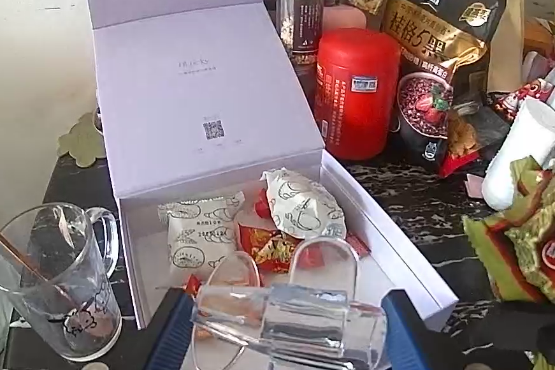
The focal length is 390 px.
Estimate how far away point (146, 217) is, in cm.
37.0
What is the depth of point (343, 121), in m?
0.464
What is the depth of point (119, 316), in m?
0.298
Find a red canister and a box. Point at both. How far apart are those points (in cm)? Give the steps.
Red canister: pixel (358, 62), depth ≈ 41.6 cm
Box: pixel (202, 104), depth ≈ 39.8 cm
Gap in the image plane ≈ 17.6 cm
Depth gap = 41.6 − 39.8 = 1.8 cm
Distance = √(gap in the image plane² + depth gap²) = √(17.6² + 1.8²) = 17.7 cm
